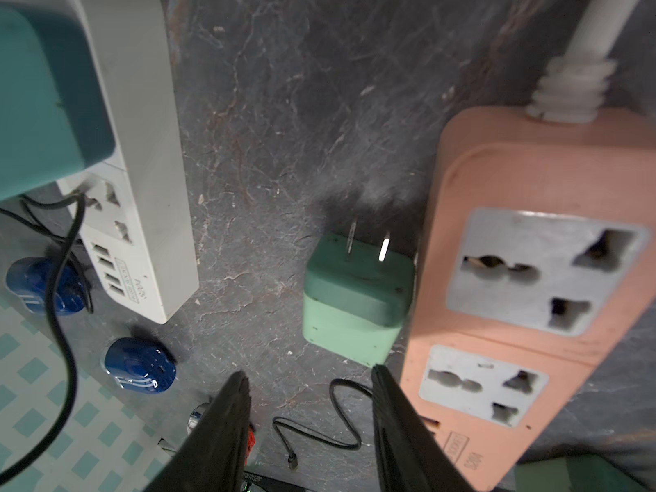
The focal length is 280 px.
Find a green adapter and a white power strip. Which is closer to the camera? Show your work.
Green adapter: pixel (356, 289), depth ≈ 10.2 cm
White power strip: pixel (137, 238), depth ≈ 13.0 cm
Depths: 10.2 < 13.0
Closer: green adapter
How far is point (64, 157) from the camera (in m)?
0.09
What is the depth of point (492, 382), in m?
0.10
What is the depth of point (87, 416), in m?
0.53
